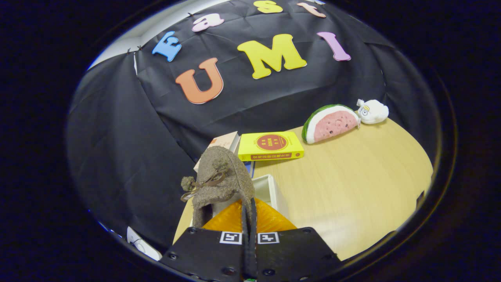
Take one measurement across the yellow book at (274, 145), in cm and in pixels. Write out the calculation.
True size ≈ 26.1 cm
Opposite edges: (238, 148), (300, 144)
Size in pixels = √((300 - 238)² + (148 - 144)²) = 62 px
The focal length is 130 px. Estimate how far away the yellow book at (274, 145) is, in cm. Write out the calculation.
Distance from the camera = focal length · true size / size in pixels = 130 · 26.1 / 62 = 54.7 cm
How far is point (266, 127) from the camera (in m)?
0.840
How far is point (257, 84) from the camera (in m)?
0.693
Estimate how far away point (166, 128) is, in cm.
81.5
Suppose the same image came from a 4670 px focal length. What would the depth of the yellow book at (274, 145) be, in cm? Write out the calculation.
Distance from the camera = focal length · true size / size in pixels = 4670 · 26.1 / 62 = 1965.9 cm
